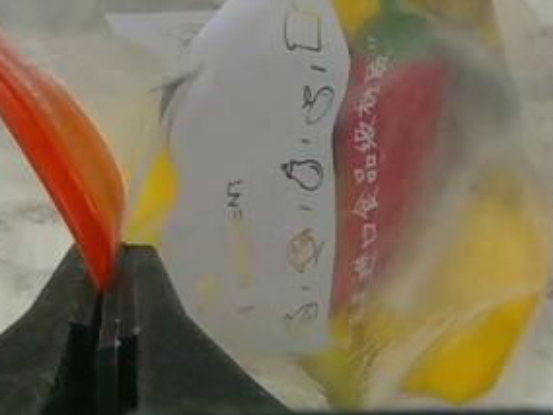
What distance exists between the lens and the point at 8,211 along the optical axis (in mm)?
447

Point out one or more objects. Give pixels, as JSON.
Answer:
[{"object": "red chili", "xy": [390, 150]}]

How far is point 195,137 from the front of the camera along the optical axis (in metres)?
0.160

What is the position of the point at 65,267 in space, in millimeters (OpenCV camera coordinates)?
(-32, 9, 125)

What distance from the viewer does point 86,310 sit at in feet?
0.352

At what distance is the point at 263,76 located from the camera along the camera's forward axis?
17.4cm

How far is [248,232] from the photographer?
0.171 metres

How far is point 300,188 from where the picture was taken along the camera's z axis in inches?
7.19

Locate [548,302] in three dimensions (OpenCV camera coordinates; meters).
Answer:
(0.110, 0.039, 0.370)

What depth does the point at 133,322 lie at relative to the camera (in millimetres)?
103

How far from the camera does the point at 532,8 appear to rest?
0.351m
